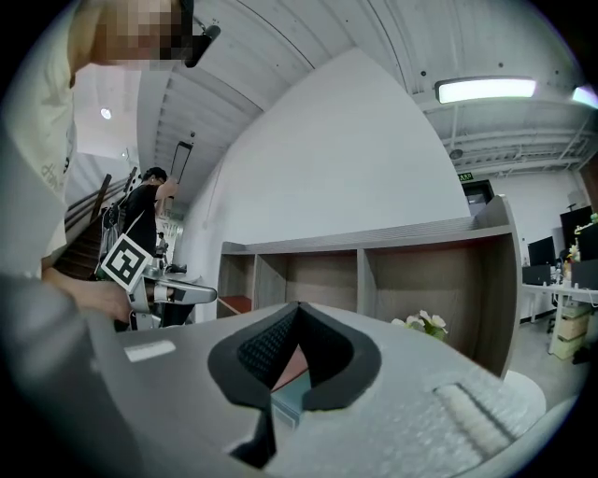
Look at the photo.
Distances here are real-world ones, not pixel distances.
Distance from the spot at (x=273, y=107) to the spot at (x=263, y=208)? 1123 millimetres
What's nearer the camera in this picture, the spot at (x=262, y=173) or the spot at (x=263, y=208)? The spot at (x=263, y=208)
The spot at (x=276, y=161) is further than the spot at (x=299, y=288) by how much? 281 millimetres
